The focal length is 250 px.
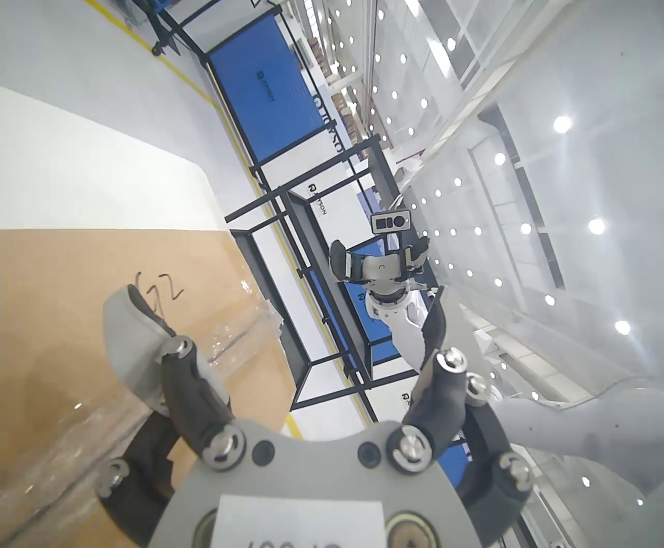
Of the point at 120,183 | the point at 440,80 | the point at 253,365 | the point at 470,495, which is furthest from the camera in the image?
the point at 440,80

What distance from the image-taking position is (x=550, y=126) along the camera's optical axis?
130.26 inches

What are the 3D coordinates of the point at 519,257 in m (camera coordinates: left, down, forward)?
(-3.774, -0.392, 4.480)

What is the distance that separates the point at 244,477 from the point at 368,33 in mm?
5898

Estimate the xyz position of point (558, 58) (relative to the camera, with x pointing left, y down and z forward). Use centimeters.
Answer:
(-322.8, -293.3, 287.4)

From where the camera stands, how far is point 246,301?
305mm

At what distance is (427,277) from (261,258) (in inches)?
32.83

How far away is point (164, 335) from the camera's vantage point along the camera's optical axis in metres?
0.08

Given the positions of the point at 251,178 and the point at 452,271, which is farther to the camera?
the point at 452,271

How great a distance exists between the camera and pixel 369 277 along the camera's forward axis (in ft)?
1.23

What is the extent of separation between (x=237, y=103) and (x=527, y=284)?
18.543ft

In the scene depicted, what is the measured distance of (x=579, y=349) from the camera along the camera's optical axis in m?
3.99

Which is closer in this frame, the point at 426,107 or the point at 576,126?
the point at 576,126

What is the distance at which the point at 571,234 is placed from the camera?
3602 mm

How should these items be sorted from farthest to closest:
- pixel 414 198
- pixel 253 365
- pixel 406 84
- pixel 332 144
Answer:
pixel 414 198 → pixel 406 84 → pixel 332 144 → pixel 253 365

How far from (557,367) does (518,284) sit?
1.65m

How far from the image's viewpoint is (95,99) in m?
1.20

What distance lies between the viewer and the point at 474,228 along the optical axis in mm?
5024

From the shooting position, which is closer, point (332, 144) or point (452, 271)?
point (332, 144)

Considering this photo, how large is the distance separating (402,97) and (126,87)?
4.91 metres

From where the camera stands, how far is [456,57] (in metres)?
3.63

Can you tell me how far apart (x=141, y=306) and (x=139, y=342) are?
1.4 centimetres

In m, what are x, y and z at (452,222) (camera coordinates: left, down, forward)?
(-3.011, -1.245, 5.470)
